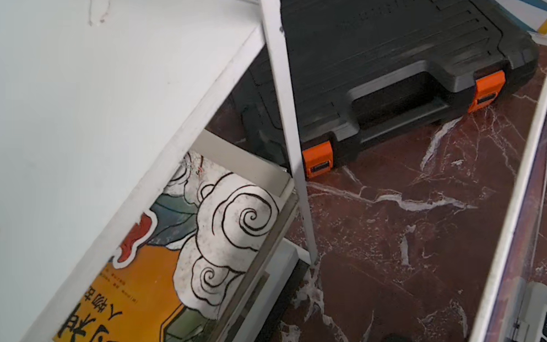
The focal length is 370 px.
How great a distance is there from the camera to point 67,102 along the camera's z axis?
5.87 inches

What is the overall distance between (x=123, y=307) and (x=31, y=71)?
15.4 centimetres

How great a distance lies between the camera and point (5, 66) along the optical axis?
6.55 inches

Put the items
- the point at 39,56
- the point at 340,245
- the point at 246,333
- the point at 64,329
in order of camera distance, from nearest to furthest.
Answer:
the point at 39,56 < the point at 64,329 < the point at 246,333 < the point at 340,245

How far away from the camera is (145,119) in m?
0.14

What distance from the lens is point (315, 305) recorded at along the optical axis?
43.4 centimetres

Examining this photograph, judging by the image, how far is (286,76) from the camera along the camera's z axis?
0.595ft

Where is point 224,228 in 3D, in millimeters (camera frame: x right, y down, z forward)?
(-35, 38, 261)

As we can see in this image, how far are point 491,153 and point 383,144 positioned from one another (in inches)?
5.19

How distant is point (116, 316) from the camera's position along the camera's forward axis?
0.24 meters

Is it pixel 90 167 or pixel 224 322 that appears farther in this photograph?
pixel 224 322

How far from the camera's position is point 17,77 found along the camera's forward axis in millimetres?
161

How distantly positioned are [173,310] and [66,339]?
0.07 metres

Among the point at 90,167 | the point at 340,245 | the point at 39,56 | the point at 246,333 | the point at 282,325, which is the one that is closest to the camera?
the point at 90,167

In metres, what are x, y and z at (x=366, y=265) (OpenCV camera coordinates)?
(0.108, 0.104, 0.448)

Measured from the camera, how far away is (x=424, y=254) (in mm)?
445

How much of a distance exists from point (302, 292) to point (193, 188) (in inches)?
8.90

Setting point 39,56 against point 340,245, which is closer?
point 39,56

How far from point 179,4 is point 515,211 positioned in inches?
5.98

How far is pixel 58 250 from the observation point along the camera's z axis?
4.66 inches

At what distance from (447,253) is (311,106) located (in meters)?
0.23

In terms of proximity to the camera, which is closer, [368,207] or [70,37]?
[70,37]

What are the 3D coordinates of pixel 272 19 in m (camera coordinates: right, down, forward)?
(-0.001, -0.059, 0.152)
